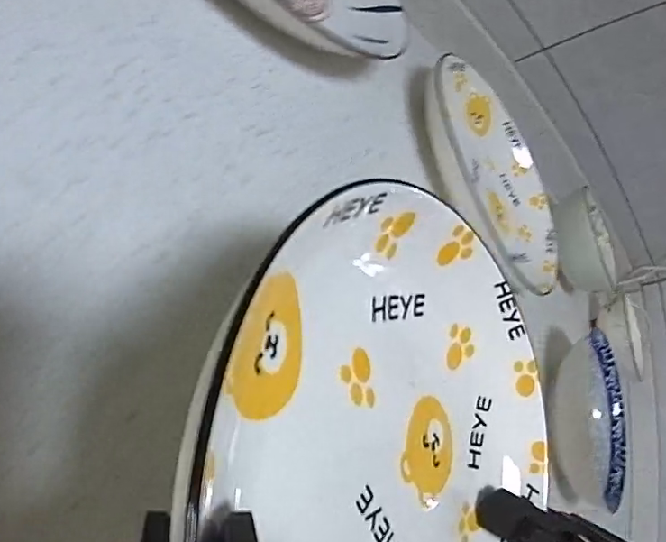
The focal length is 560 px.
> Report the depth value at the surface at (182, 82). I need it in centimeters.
Looks like 22.5 cm.
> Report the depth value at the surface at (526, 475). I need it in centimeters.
Looks like 24.1 cm.
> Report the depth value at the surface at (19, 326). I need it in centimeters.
Looks like 14.4 cm.
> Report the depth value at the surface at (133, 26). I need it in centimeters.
Looks like 21.3 cm.
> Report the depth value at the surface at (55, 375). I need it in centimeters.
Looks like 14.8 cm.
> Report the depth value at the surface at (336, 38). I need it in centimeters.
Looks like 27.7 cm.
